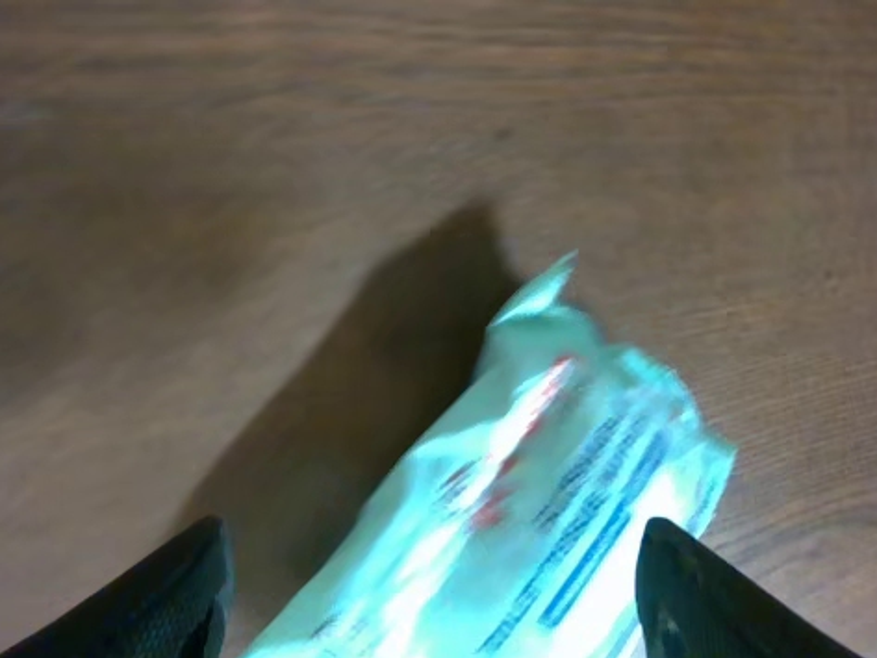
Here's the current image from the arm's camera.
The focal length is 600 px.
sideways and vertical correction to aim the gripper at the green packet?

Right by 1.1 cm; down by 2.4 cm

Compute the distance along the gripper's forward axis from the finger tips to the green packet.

Approx. 1.8 cm

